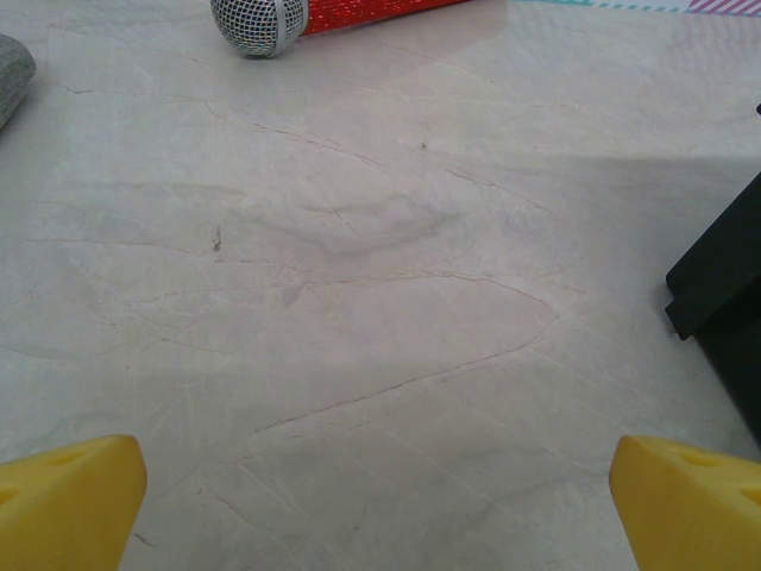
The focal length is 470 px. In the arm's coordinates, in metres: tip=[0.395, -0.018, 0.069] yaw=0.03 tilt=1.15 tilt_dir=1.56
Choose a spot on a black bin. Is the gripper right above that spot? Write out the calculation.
Black bin: at (725, 287)
Going straight down, the gripper lands at: (362, 525)
Error right in the picture ~ 0.118 m
Error up in the picture ~ 0.064 m
Picture right, in the arm's axes = (cos(yaw), sin(yaw)) = (cos(0.03), sin(0.03)) = (1.000, 0.030)
Picture up, in the arm's axes = (-sin(yaw), cos(yaw)) = (-0.030, 1.000)
Move = error right * picture right + error up * picture up = 0.118 * (1.000, 0.030) + 0.064 * (-0.030, 1.000) = (0.116, 0.068) m
New position = tip + move = (0.395, -0.018) + (0.116, 0.068) = (0.511, 0.050) m
Length of the move = sqrt(0.116**2 + 0.068**2) = 0.134 m
Lined up (within 0.02 m)? 0.134 >= 0.02, so no
